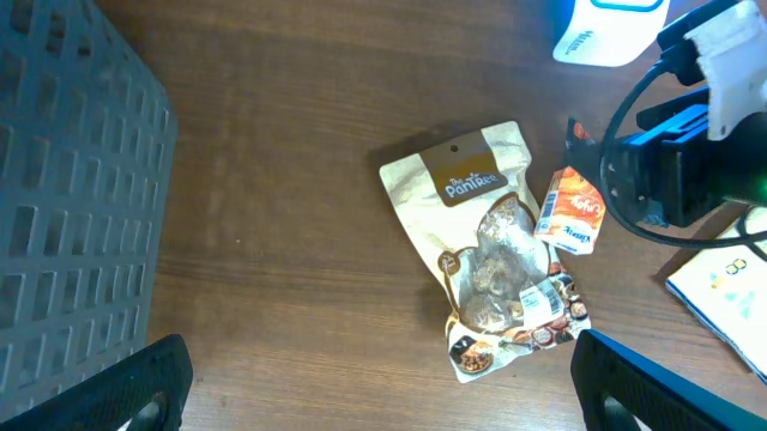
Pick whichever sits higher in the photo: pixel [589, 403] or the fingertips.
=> The fingertips.
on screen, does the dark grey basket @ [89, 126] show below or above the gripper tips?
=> Above.
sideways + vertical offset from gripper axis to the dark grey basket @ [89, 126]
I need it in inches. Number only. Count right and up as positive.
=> (-7.7, 0.5)
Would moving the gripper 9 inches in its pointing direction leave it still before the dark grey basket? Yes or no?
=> No.
